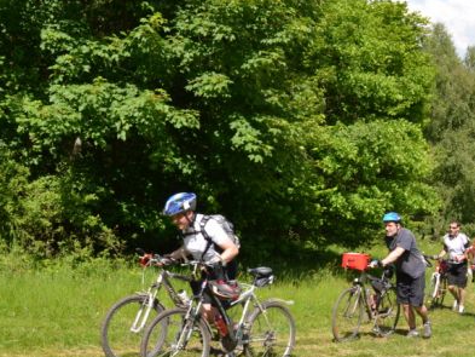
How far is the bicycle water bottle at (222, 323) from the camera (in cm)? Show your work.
Endpoints: (214, 309), (227, 336)
Physical size ~ 36.1 cm
Apparent size = sqrt((227 - 214)**2 + (336 - 309)**2) = 30 px
Focal length ~ 670 px
Depth = focal length * physical size / apparent size = 670 * 36.1 / 30 = 806.2 cm
